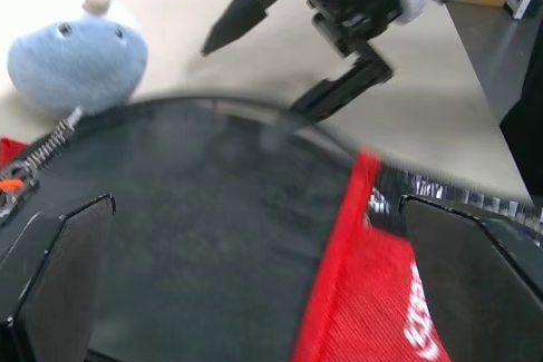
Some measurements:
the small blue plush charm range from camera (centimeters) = 24.0
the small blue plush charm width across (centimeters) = 5.5
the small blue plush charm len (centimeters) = 7.8
